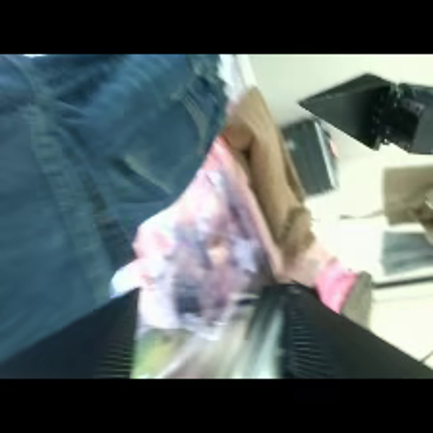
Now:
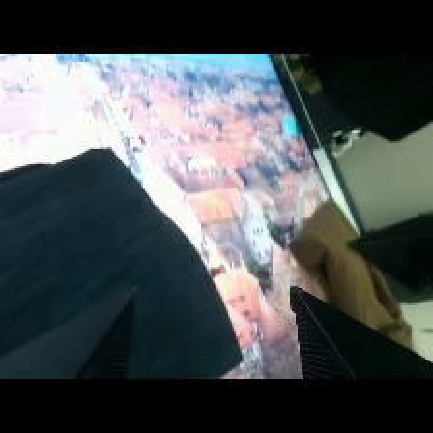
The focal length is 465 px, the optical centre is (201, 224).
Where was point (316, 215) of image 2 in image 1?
[244, 103]
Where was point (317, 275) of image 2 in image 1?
[242, 159]
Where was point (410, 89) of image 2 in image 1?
out of view
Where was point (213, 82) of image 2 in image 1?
out of view
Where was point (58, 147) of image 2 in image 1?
out of view
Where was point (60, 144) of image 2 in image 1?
out of view
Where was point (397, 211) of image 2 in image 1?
[283, 115]
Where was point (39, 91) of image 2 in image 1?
out of view
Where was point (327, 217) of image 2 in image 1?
[254, 105]
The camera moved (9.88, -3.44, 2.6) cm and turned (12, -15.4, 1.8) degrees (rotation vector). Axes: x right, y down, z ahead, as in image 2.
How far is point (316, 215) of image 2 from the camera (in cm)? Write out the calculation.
Match in image 1: (244, 103)
Lens distortion: small
Without the rotation = (244, 103) rotated by (-12, 15.4, -1.8) degrees = (371, 196)
Shift in x = 371 − 316 = 55 px
Pixels from centre = 371 − 201 = 170 px
Depth = (focal length × move right − pixels from centre × move ahead) ÷ shift = (465 × 9.88 − 170 × 2.6) ÷ 55 = (4594.2 − 442) ÷ 55 = 4152.2 ÷ 55 = 75.5 cm
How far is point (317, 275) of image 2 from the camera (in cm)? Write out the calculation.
Match in image 1: (242, 159)
Lens distortion: small
Without the rotation = (242, 159) rotated by (-12, 15.4, -1.8) degrees = (373, 253)
Shift in x = 373 − 317 = 56 px
Pixels from centre = 373 − 201 = 172 px
Depth = (focal length × move right − pixels from centre × move ahead) ÷ shift = (465 × 9.88 − 172 × 2.6) ÷ 56 = (4594.2 − 447.2) ÷ 56 = 4147 ÷ 56 = 74.1 cm
